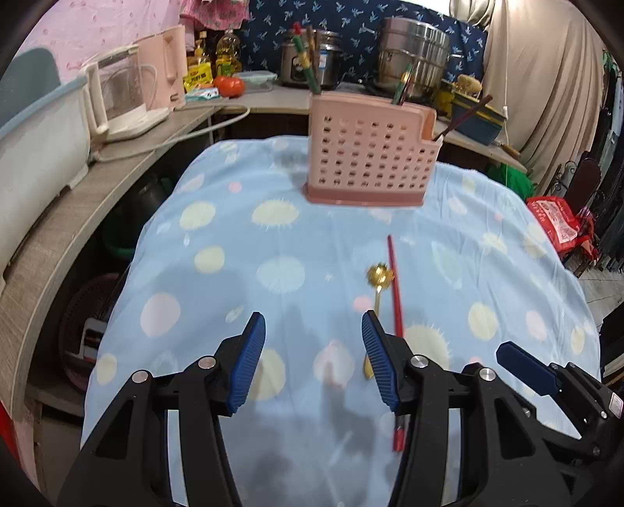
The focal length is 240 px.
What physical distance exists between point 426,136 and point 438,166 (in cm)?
10.8

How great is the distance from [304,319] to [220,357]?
0.442ft

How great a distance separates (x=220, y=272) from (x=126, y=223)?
0.42 meters

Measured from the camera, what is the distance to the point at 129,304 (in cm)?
19.5

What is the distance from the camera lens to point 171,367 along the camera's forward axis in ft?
0.54

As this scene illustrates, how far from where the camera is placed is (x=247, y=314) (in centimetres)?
20.8

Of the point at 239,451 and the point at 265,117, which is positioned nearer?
the point at 239,451

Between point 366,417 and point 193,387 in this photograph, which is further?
point 366,417

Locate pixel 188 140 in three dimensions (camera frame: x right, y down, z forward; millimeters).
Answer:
(-337, -306, 541)

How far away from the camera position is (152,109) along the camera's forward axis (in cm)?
42.8

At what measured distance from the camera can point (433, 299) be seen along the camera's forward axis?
23.2 centimetres

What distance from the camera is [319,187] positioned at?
313 millimetres

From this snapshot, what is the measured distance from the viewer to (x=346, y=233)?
28.8 centimetres

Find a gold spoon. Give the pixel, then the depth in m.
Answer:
(377, 288), 0.238 m

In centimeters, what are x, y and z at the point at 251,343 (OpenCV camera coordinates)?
(-2.6, 3.8, 9.5)

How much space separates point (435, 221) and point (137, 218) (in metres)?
0.61

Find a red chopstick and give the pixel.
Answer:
(396, 307)

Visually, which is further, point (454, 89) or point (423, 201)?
point (454, 89)

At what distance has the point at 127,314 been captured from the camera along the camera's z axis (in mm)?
188
